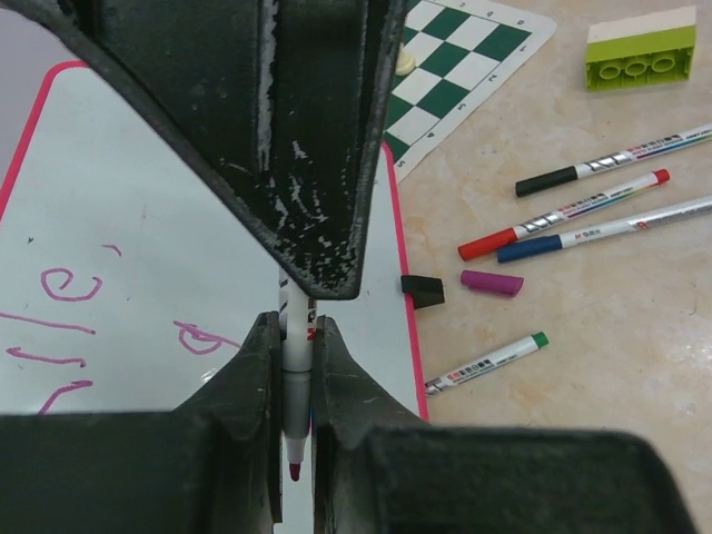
Operator: If this image were split down the middle into two tiles, which tile would hold the part of the board at (x=471, y=38), right or left?
Robot: right
Operator: If the camera image were accidentally flipped horizontally once, which side of the gripper would the white marker at (x=530, y=344) be on, right or left?
Robot: left
Operator: Which vertical edge of the picture, left or right, is nearest to the white marker at (x=530, y=344)?
Robot: right
